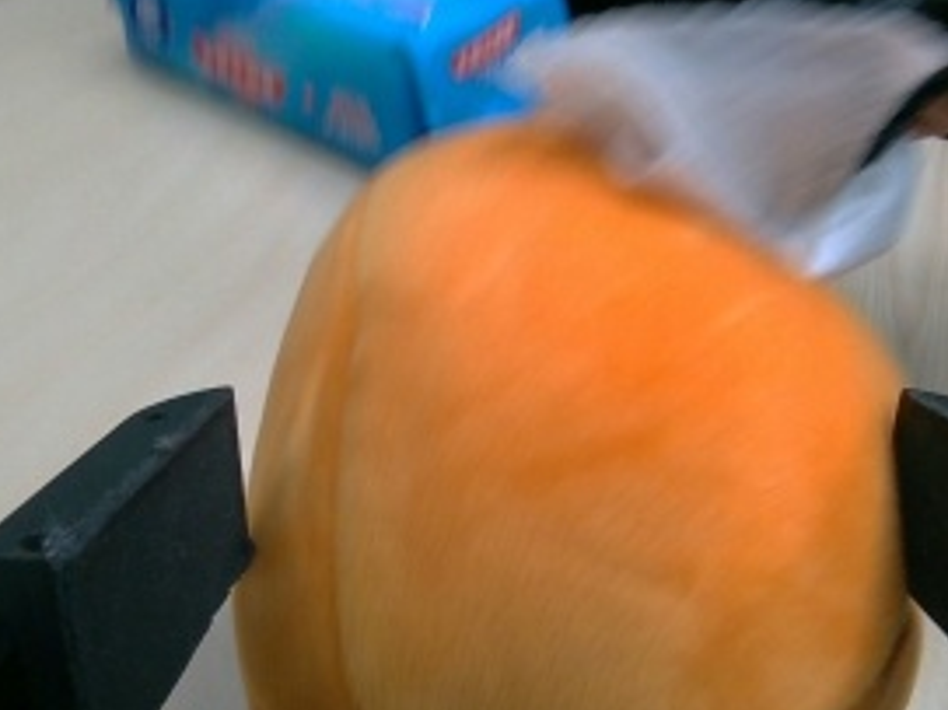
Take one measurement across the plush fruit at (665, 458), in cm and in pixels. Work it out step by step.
Actual span ≈ 7.9 cm
Opposite edges: (257, 458), (890, 458)
Span in the image = 890 - 257 = 633 px
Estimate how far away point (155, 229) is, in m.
0.282
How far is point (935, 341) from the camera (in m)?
0.273
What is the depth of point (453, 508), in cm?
9.1
